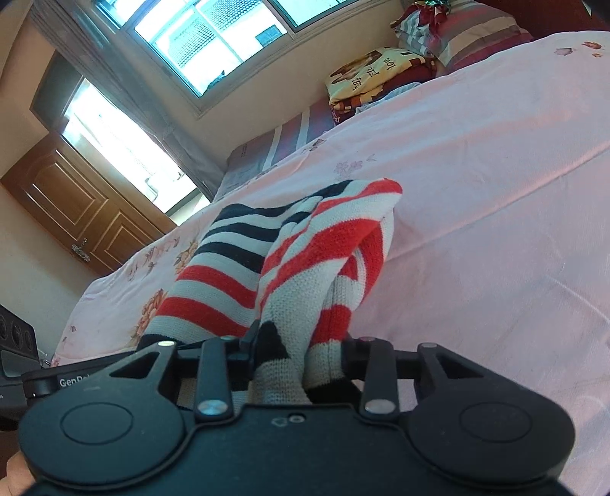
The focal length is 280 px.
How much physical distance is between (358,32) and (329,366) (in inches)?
72.45

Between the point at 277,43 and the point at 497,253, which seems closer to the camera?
the point at 497,253

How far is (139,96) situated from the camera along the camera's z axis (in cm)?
148.1

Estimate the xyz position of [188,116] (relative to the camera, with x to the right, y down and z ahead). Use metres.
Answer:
(-0.792, -1.017, 1.743)

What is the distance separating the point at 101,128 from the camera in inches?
105.90

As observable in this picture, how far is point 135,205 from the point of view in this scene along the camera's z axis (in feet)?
7.813

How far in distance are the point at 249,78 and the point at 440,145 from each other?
1.718 metres

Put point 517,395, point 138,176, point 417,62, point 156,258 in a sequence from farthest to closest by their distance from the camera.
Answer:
point 138,176 → point 417,62 → point 156,258 → point 517,395

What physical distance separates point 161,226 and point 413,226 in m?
2.810

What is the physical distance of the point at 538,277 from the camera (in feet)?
0.418

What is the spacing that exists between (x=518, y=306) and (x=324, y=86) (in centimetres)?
177.4

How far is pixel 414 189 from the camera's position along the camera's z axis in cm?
23.8

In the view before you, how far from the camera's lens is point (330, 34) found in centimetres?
129.7

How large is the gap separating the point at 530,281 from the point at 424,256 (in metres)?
0.082

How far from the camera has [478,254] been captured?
0.165m

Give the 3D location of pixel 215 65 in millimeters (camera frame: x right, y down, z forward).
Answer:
(-592, -1371, 1611)

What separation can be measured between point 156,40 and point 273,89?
1008mm

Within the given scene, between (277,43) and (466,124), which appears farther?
(277,43)

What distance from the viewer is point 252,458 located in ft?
0.139

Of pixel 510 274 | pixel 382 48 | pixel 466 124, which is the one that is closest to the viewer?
pixel 510 274

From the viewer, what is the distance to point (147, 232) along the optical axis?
243.3 centimetres

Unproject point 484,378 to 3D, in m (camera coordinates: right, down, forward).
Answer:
(0.051, 0.033, 0.061)
